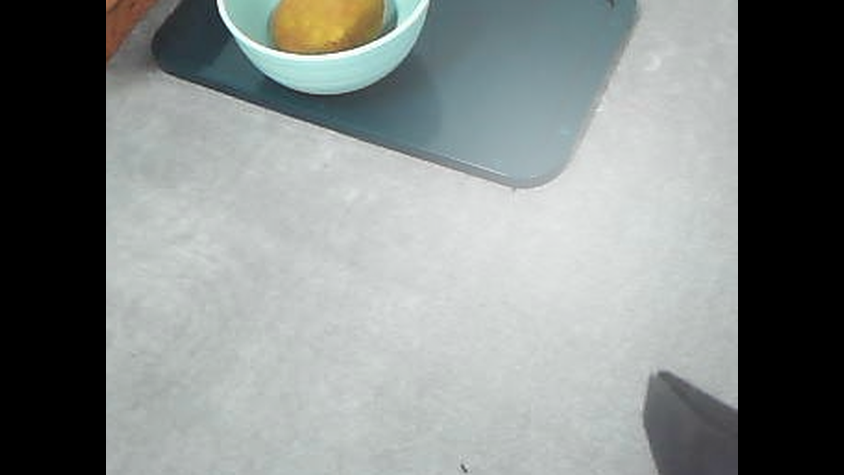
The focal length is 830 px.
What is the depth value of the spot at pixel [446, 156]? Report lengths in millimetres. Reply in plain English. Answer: That's 452 mm.
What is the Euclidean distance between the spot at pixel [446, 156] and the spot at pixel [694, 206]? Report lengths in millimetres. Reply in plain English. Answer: I'd say 126 mm.
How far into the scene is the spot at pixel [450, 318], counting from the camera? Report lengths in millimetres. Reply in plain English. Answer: About 405 mm from the camera.
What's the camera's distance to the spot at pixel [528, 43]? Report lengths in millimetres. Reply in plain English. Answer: About 495 mm.
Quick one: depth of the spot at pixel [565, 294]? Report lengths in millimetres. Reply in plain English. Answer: That's 410 mm.
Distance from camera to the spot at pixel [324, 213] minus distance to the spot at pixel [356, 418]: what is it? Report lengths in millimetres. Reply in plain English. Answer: The spot at pixel [324, 213] is farther by 61 mm.
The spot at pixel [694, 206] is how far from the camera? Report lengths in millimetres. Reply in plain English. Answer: The spot at pixel [694, 206] sits about 434 mm away.
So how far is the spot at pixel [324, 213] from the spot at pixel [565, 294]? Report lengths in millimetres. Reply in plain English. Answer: Somewhere around 130 mm.
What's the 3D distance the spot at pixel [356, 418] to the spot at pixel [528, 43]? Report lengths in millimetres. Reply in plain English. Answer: Looks like 246 mm.
